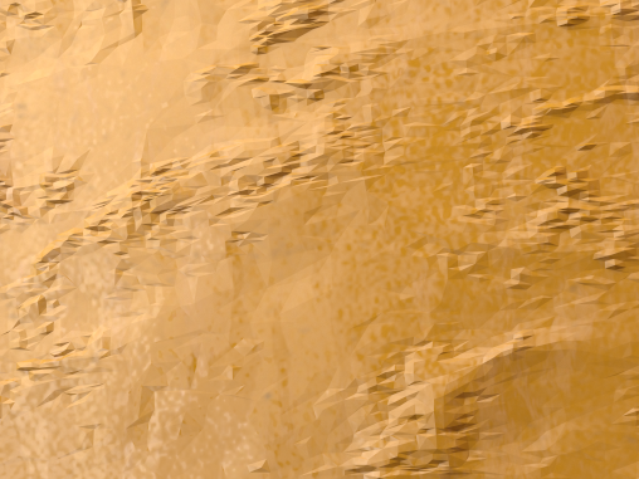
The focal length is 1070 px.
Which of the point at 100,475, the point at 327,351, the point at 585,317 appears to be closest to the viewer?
the point at 585,317

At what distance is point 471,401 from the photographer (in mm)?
981

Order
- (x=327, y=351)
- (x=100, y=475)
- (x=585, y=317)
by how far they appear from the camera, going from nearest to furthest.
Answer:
1. (x=585, y=317)
2. (x=327, y=351)
3. (x=100, y=475)

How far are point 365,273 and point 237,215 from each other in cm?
14

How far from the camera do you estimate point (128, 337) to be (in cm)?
112

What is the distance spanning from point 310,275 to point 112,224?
0.65ft

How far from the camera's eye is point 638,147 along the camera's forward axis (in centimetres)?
96

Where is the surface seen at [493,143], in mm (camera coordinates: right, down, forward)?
(153, -91, 1013)

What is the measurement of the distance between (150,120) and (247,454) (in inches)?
13.2

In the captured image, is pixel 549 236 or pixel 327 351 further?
pixel 327 351

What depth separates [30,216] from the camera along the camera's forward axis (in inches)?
46.5

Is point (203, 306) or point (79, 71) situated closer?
point (203, 306)

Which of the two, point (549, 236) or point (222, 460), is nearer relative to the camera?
point (549, 236)

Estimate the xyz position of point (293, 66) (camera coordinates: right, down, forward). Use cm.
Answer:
(-2, -16, 110)

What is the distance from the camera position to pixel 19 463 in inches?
45.2

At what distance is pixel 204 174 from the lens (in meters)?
1.11

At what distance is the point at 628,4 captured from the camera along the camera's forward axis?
979mm

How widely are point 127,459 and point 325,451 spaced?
19cm

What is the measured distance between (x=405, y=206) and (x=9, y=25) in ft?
1.43

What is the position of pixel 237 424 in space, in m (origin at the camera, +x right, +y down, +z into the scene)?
(-0.07, 0.17, 1.07)

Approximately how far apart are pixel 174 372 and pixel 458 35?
41 cm

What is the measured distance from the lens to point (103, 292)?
1.14 m

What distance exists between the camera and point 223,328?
1.09 metres
